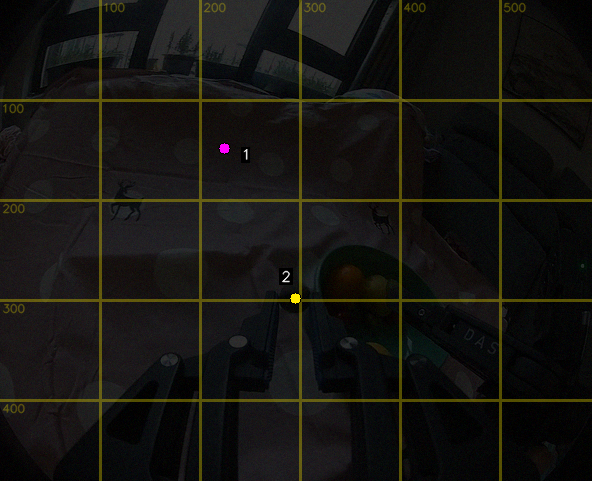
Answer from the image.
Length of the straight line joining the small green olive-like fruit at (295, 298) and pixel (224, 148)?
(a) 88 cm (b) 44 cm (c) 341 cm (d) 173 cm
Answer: b
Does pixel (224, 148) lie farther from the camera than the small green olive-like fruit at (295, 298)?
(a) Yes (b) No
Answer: a
